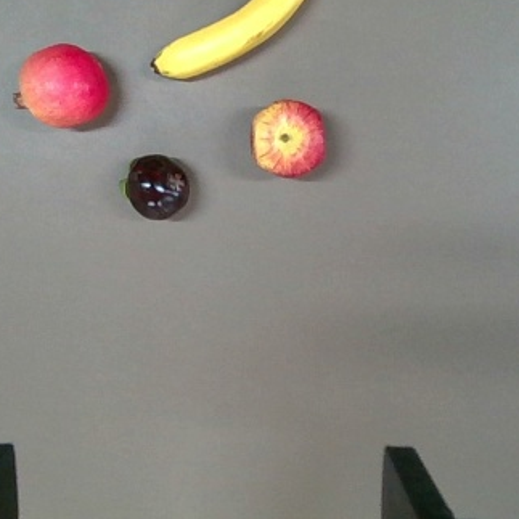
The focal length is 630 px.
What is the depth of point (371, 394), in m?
0.633
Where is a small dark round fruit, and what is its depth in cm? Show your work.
Location: (156, 187)
Opposite edges: (131, 162), (179, 210)
Apparent size = √((179 - 131)² + (210 - 162)²) = 68 px
True size ≈ 6.2 cm
Depth = focal length · true size / apparent size = 630 · 6.2 / 68 = 57.4 cm
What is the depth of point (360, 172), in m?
0.603
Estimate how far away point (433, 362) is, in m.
0.623
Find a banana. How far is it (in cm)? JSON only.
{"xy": [227, 39], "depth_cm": 55.8}
